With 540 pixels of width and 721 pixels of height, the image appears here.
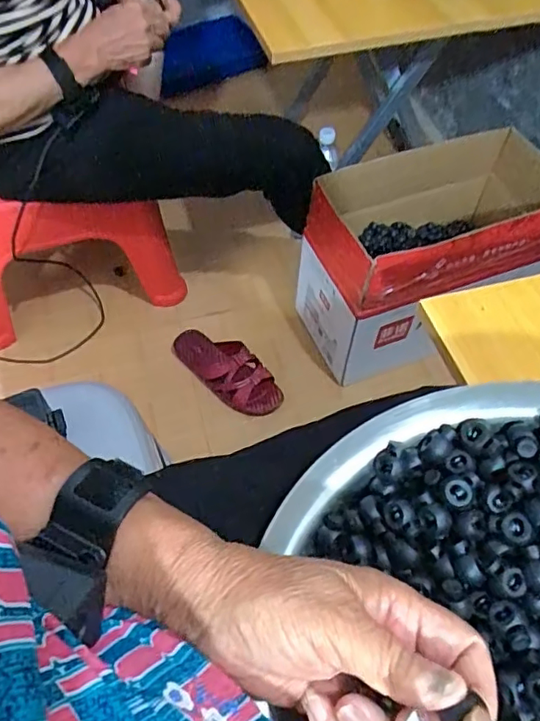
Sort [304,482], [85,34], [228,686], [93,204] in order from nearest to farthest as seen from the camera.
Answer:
[228,686] → [304,482] → [85,34] → [93,204]

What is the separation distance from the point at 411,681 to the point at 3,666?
15.5 centimetres

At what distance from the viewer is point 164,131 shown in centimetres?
83.1

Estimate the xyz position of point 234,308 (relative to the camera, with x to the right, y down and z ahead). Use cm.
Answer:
(-7.5, -10.6, 113.3)

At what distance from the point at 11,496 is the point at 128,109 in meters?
0.69

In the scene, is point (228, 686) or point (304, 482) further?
point (304, 482)

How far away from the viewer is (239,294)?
1.15 meters

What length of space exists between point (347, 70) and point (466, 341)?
1.07 meters

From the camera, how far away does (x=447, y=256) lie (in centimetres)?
83.5

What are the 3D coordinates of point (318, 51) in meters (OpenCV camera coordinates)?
(0.063, -0.417, 0.752)

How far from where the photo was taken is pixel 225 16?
1.76 meters

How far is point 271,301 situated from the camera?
1143mm

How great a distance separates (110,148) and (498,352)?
0.63 meters

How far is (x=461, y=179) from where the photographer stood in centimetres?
103.5

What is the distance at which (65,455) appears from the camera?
0.28m

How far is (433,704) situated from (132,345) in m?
0.92

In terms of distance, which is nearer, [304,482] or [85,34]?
[304,482]

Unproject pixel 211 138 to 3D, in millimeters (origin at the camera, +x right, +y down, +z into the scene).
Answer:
(-93, -347, 864)

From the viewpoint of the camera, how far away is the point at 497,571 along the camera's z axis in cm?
29.4

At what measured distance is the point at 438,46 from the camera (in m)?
0.99

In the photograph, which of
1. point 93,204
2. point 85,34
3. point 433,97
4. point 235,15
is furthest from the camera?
point 235,15

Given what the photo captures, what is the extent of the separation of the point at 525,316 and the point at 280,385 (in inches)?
24.45

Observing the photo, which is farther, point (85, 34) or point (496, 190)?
point (496, 190)
